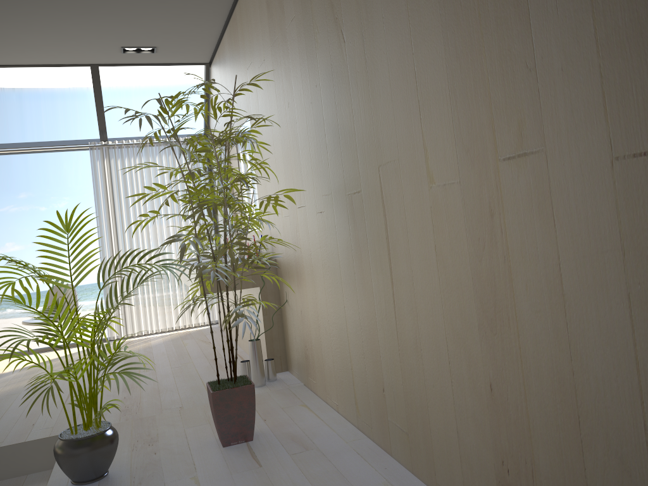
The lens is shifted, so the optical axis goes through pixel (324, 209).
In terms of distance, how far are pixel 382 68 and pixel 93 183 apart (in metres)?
4.65

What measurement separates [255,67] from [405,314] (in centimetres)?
244

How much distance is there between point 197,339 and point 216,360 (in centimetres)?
296

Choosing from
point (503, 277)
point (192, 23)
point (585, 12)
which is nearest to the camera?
point (585, 12)

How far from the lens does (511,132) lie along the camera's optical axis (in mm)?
1391

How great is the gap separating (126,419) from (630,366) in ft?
9.27

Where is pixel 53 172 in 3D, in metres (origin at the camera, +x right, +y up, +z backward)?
(-7.34, 1.00, -15.20)

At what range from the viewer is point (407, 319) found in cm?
203

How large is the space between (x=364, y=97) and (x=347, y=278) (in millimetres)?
849

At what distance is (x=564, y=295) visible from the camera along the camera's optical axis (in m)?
1.27

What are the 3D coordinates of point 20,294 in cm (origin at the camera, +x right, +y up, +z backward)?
(-118, -33, -217)

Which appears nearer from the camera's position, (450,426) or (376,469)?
(450,426)

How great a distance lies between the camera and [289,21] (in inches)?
120

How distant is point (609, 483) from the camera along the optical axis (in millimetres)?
1199

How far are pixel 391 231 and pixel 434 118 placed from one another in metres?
0.52

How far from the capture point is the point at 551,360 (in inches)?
52.5

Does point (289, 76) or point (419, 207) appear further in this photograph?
point (289, 76)

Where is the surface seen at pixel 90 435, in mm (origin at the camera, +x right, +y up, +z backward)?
(-965, -937, -2318)

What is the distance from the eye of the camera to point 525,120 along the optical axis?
1.34 meters

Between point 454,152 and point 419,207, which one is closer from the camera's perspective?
point 454,152

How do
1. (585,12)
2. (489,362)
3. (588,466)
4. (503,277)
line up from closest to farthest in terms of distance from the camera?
(585,12) → (588,466) → (503,277) → (489,362)

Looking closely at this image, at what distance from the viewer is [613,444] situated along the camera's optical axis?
1.18 metres

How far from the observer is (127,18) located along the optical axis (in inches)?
173
